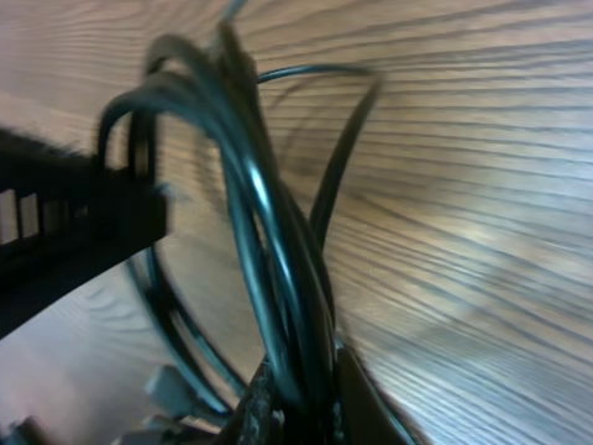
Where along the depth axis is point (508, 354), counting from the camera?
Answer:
Maybe 19.1 centimeters.
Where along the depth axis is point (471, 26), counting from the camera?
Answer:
Maybe 20.9 centimeters.
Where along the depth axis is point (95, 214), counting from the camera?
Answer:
Maybe 11.5 centimeters.
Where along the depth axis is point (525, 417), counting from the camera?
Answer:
Maybe 18.6 centimeters.
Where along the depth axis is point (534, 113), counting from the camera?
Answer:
Maybe 18.9 centimeters.
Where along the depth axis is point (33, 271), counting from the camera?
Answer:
Maybe 10.7 centimeters.
